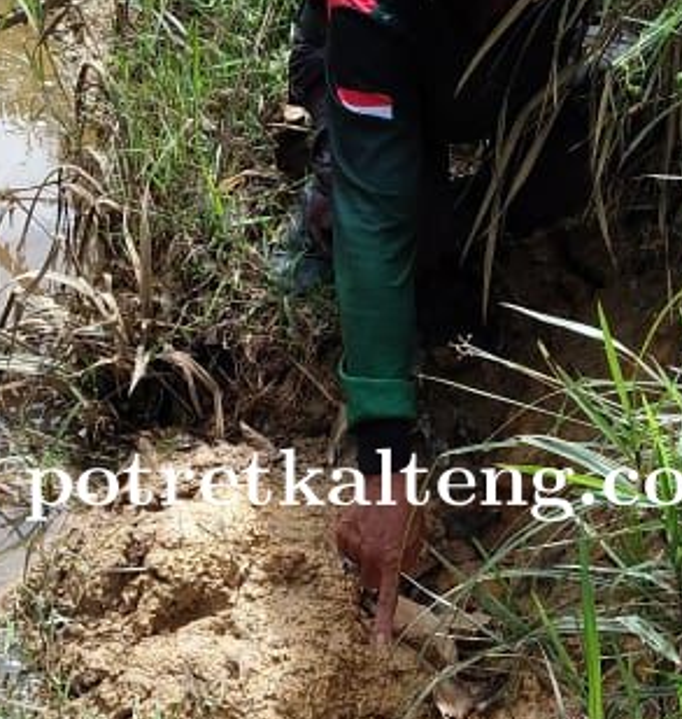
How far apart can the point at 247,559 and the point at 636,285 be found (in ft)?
3.11

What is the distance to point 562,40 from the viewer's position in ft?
9.32

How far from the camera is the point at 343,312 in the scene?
8.70 ft

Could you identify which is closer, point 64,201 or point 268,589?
point 268,589

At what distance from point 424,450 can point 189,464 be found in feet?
1.60

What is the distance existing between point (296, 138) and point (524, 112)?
2.42 feet

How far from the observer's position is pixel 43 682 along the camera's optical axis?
2.71 meters

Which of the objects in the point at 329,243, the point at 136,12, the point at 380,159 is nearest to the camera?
the point at 380,159

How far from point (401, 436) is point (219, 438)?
67 cm

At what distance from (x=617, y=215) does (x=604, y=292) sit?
16cm

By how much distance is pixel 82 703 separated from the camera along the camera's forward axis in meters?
2.64

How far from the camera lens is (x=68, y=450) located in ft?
10.6

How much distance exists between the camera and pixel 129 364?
320cm

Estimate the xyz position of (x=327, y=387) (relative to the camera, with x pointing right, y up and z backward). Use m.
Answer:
(-0.03, -0.06, -3.15)

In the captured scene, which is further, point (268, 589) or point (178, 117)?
point (178, 117)

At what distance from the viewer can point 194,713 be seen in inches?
101

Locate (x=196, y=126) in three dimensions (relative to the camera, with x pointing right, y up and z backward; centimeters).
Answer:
(-33, 53, -345)

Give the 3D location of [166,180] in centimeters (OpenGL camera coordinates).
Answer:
(-39, 40, -338)

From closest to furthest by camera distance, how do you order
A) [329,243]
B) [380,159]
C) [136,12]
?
1. [380,159]
2. [329,243]
3. [136,12]

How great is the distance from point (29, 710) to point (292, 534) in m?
0.63

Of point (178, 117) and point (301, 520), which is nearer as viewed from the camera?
point (301, 520)

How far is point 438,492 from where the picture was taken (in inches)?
116

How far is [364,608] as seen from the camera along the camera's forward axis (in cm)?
278
